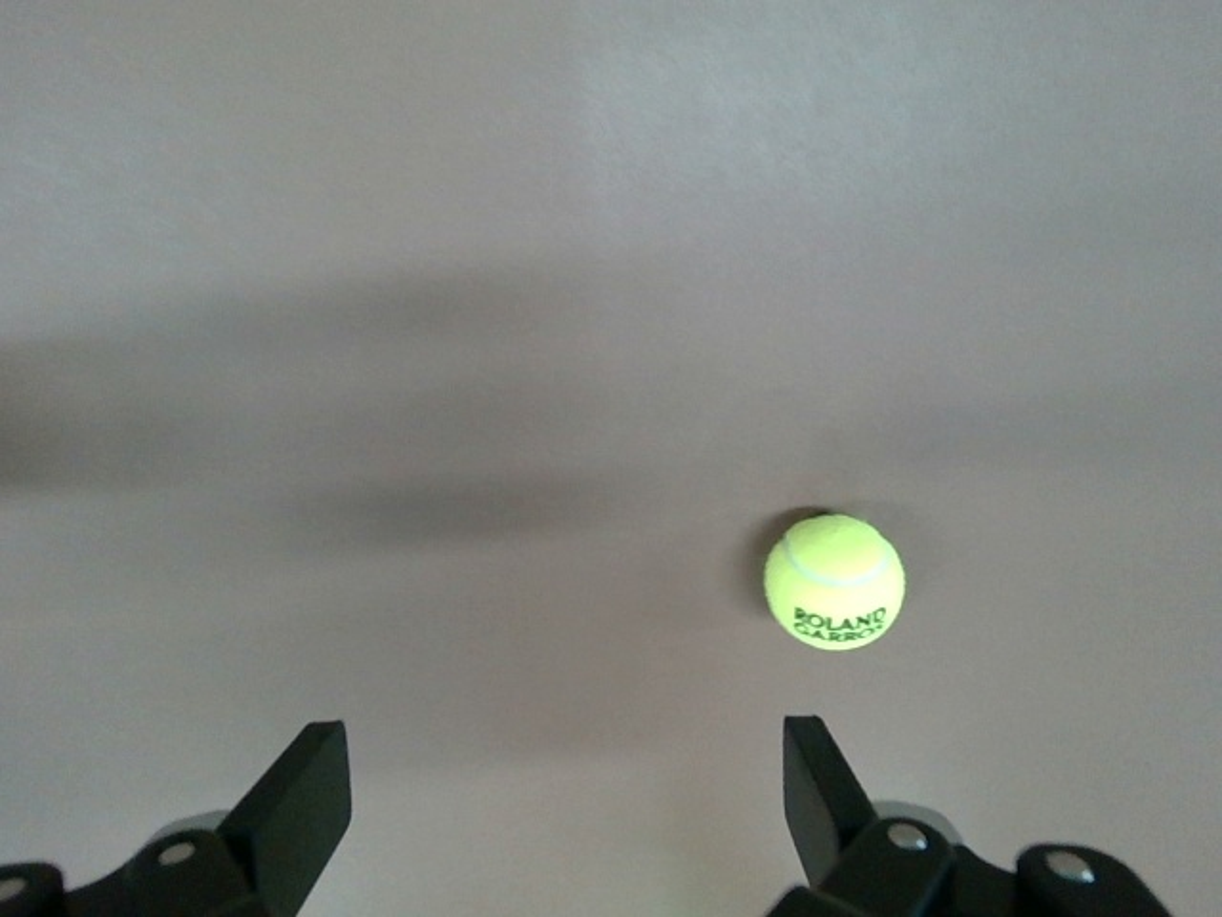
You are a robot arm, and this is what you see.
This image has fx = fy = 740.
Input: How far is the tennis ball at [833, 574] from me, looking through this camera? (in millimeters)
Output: 366
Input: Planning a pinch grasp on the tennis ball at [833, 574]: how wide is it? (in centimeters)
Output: 6.9
